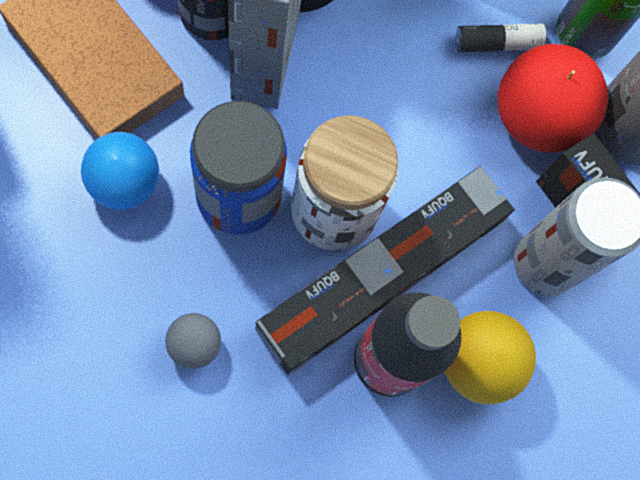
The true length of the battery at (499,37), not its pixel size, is 2.9 inches.
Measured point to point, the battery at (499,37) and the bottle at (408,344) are 12.3 inches apart.
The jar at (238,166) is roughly 2.4 inches across.
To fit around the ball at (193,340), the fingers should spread 1.5 inches.
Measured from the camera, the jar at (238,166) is 24.1 inches away.
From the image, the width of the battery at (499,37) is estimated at 0.8 inches.
